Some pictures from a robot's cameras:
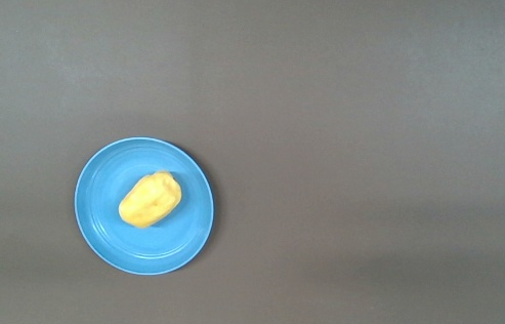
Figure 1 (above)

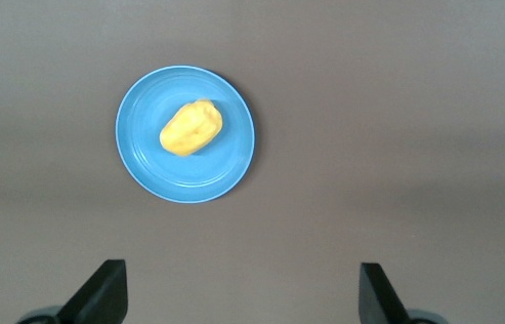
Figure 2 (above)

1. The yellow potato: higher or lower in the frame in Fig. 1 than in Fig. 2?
lower
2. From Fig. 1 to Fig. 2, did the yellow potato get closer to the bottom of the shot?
no
